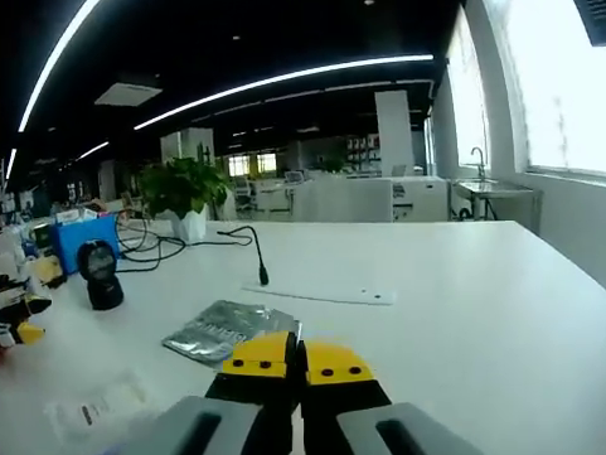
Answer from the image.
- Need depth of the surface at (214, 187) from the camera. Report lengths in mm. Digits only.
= 886
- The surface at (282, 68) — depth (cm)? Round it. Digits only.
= 367
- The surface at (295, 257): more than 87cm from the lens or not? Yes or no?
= no
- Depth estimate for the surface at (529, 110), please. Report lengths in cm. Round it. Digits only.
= 110
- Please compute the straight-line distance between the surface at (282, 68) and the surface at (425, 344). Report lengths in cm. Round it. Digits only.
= 431
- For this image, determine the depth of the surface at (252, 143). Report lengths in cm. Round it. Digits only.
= 521
